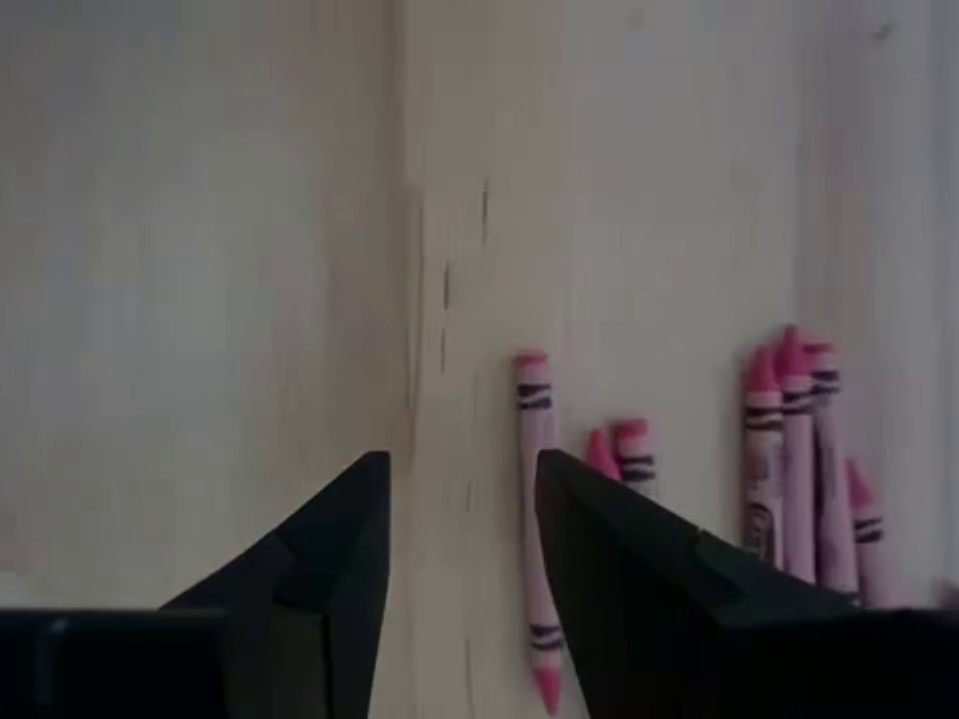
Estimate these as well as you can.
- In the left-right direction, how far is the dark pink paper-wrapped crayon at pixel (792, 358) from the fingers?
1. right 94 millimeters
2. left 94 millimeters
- 1
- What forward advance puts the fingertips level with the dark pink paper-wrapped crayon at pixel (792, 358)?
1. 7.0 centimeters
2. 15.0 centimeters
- 1
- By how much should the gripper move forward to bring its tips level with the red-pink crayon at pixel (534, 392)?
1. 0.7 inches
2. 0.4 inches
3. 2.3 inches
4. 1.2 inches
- 3
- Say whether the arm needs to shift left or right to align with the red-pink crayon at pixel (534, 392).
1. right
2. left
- 1
